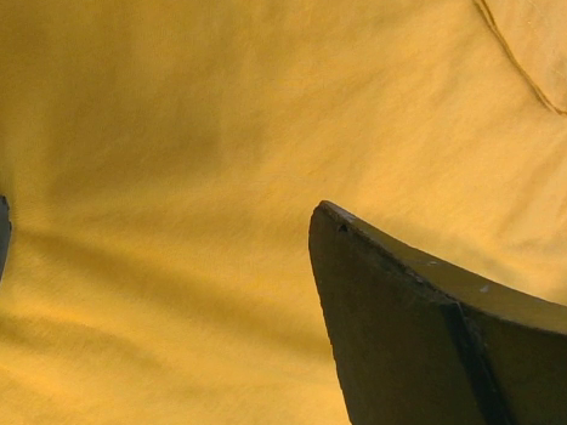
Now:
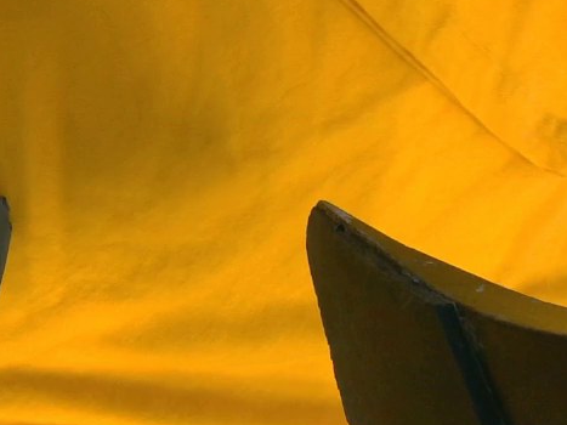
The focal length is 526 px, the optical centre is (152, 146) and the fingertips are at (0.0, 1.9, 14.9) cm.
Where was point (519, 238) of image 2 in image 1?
[525, 188]
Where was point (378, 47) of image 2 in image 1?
out of view
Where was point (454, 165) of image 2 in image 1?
[478, 96]
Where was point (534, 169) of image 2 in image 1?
[548, 112]
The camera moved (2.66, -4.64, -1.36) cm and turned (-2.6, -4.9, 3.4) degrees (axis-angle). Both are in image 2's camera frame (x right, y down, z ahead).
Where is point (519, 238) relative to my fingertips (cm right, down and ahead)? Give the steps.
Same point in image 1: (525, 188)
Lens distortion: small
Without the rotation = (525, 188) rotated by (2.6, 4.9, -3.4) degrees = (598, 141)
Disparity in y = 141 − 238 = -97 px
Pixels from centre = 141 − 146 = -5 px
Depth = (focal length × move down − pixels from centre × move ahead) / disparity = (526 × (-4.64) − (-5) × (-1.36)) / (-97) = (-2440.64 − 6.8) / (-97) = -2447.44 / (-97) = 25.2 cm
Right of the camera ≈ 17.8 cm
Down from the camera ≈ 4.5 cm
Offset = (right, down, depth) − fingertips = (17.8, 4.5, 25.2) − (0.0, 1.9, 14.9) = (17.8, 2.6, 10.3) cm
Is that point where the fingertips would close? no
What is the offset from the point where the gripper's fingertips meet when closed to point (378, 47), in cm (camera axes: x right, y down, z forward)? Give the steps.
Same point in image 1: out of view, so can't triangulate
Depth by eye ≈ 17.8 cm
Right of the camera = (x − centre x) × depth / focal length = (378 − 152) × 17.8 / 526 = 7.6 cm
Down from the camera = (y − centre y) × depth / focal length = (47 − 146) × 17.8 / 526 = -3.4 cm
Offset = (right, down, depth) − fingertips = (7.6, -3.4, 17.8) − (0.0, 1.9, 14.9) = (7.6, -5.3, 2.9) cm
Is that point where the fingertips would close? no
